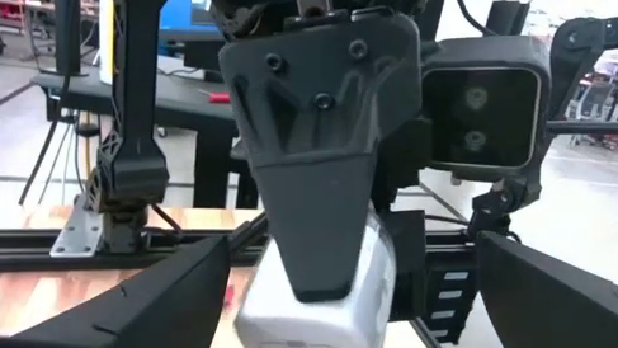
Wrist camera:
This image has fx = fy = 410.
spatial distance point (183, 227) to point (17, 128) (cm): 340.5
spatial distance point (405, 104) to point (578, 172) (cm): 555.8
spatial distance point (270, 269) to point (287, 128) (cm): 4.0
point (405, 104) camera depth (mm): 123
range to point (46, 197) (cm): 226.4
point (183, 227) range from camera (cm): 64.5
